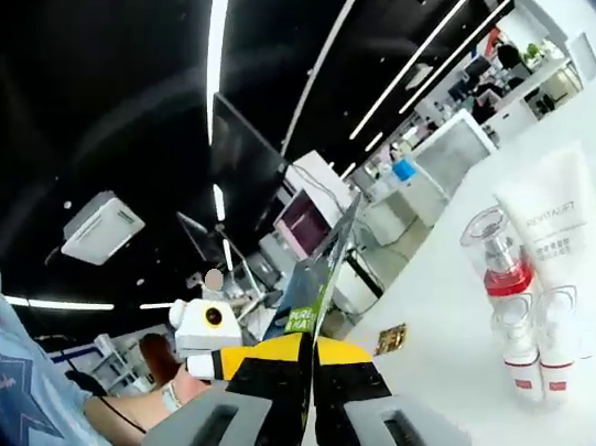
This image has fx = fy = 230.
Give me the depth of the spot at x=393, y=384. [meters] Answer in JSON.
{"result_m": 0.238}
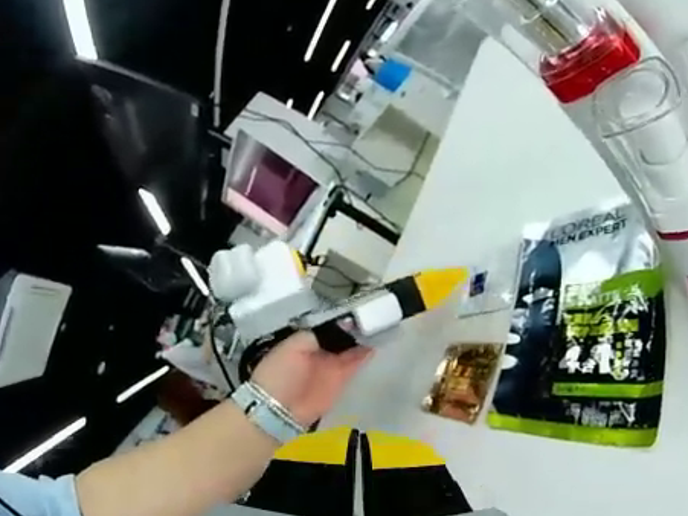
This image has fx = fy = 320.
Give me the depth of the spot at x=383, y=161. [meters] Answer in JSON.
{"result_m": 3.211}
